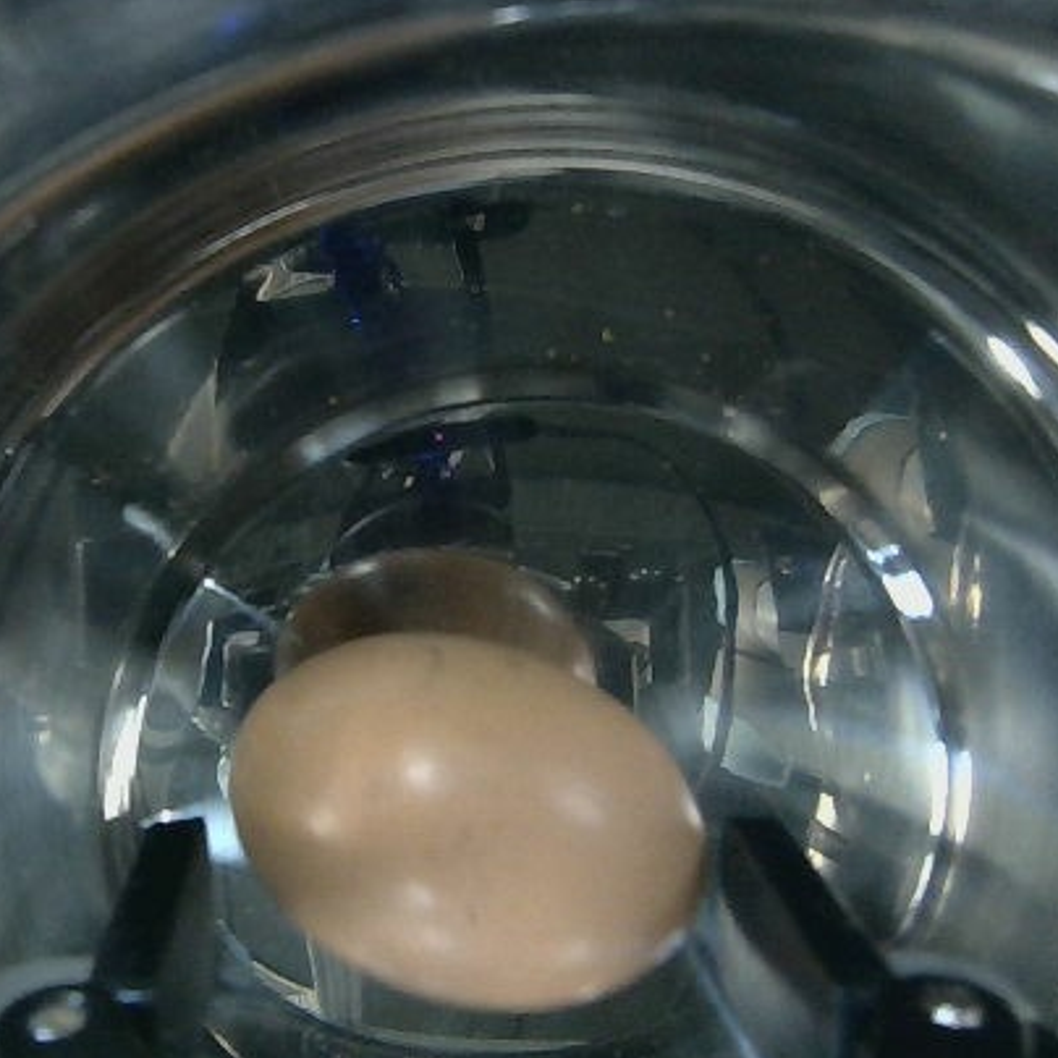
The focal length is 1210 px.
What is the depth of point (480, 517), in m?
0.184
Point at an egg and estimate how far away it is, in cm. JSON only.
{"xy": [467, 818], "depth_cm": 13.3}
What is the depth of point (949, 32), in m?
0.113
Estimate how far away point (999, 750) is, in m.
0.185
